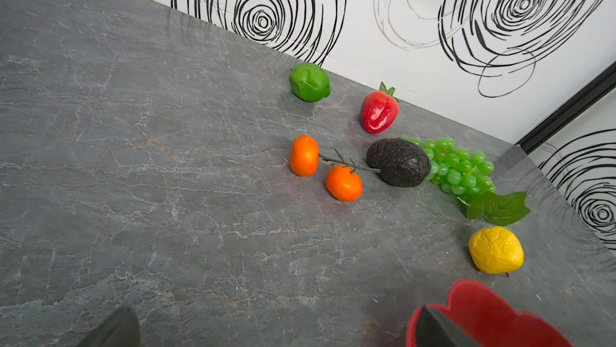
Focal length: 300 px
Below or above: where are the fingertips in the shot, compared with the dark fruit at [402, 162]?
below
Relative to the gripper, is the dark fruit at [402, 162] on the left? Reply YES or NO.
NO
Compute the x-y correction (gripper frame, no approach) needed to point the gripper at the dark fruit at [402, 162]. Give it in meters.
right: 0.165 m / down: 0.101 m
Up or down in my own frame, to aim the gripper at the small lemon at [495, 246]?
down
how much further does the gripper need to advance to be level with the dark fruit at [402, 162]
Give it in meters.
0.279 m
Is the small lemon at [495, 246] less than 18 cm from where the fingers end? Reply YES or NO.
NO
